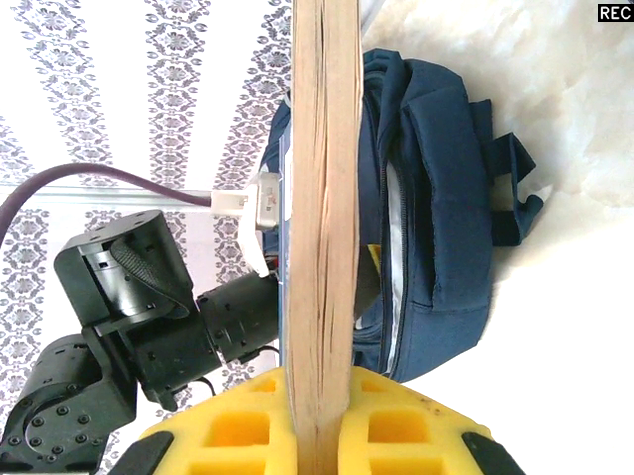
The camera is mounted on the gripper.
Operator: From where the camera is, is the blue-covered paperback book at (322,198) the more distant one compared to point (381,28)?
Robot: No
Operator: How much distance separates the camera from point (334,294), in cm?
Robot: 6.7 cm
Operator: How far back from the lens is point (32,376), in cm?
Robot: 24.9 cm
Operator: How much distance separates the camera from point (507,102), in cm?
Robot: 27.1 cm
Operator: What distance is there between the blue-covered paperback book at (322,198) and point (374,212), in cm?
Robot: 26.5 cm
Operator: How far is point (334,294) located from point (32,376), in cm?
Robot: 27.1 cm
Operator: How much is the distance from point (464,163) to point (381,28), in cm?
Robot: 24.2 cm
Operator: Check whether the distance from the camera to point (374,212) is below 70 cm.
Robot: Yes
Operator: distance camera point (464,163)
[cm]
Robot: 25.7 cm
